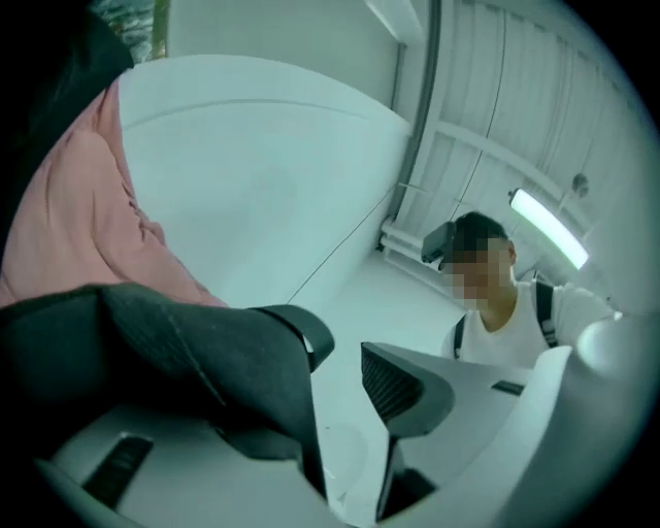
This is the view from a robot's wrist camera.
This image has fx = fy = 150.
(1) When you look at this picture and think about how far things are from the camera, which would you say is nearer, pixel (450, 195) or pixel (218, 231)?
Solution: Pixel (218, 231)
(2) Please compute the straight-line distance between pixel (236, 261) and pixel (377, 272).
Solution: 171.4 cm
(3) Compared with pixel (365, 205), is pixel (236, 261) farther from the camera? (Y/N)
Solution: N
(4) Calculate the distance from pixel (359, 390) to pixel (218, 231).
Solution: 147.2 cm
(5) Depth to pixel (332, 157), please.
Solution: 50.6 cm
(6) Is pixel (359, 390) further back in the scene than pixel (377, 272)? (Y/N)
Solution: N
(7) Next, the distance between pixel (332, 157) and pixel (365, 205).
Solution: 57.6 cm
